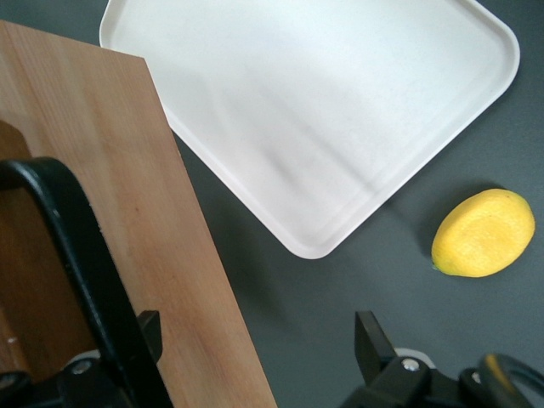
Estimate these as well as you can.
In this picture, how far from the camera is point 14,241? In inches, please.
I'd estimate 4.9 inches.
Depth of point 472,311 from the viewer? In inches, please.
Maybe 12.1 inches.
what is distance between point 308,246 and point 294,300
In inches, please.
Roughly 2.9 inches in a straight line.
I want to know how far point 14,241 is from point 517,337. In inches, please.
Estimated: 14.9 inches.
